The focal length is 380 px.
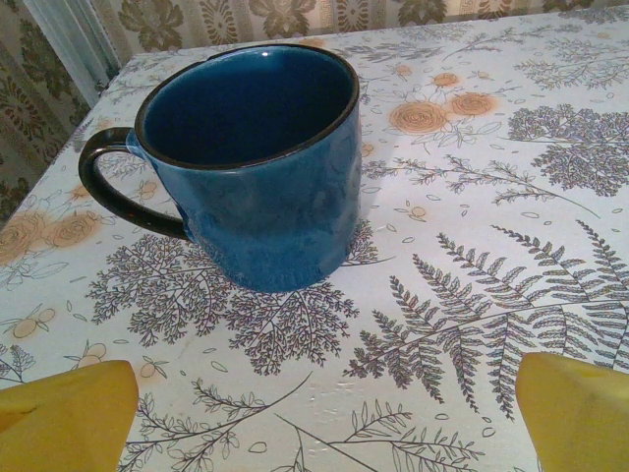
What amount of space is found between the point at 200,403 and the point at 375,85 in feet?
0.861

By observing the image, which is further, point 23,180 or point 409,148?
point 23,180

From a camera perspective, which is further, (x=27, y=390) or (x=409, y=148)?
(x=409, y=148)

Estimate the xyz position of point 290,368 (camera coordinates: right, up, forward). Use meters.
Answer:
(-0.012, -0.057, 0.167)

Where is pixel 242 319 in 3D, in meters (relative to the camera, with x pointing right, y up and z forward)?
(-0.037, -0.040, 0.185)

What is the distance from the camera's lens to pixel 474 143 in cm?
24.9

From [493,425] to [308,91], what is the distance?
0.519 ft

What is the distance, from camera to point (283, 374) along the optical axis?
165 millimetres

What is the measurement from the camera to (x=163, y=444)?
15.2cm

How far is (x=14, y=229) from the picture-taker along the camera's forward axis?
246 mm

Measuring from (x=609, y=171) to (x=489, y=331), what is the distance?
0.134m

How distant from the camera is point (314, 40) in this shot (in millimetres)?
375

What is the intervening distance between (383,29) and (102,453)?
16.78 inches

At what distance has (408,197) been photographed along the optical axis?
0.225 m

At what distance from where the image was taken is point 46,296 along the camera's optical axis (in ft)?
0.682

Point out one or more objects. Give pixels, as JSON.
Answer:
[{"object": "blue mug", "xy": [260, 157]}]

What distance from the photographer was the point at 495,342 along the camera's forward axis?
0.536 feet

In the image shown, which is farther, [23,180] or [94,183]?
[23,180]
